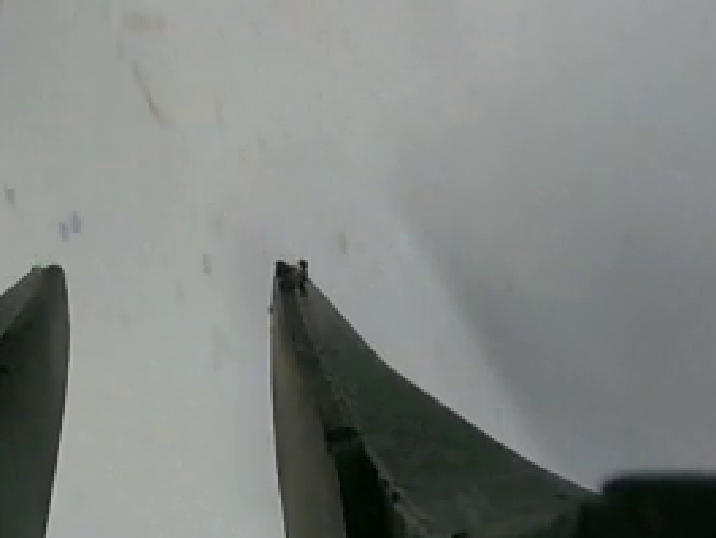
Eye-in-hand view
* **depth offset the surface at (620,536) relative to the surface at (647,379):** -18.9 centimetres
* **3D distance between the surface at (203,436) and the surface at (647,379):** 9.9 centimetres
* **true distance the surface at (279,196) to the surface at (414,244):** 3.0 centimetres
